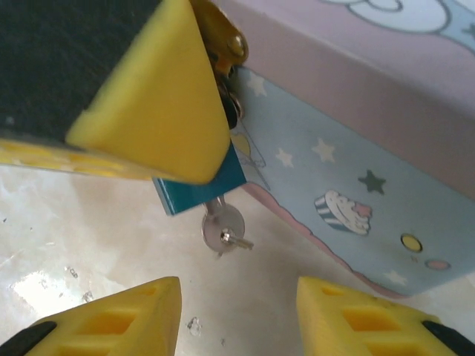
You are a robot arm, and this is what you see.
alignment offset from the gripper axis to the teal padlock at (199, 190): 11 mm to the left / 36 mm up
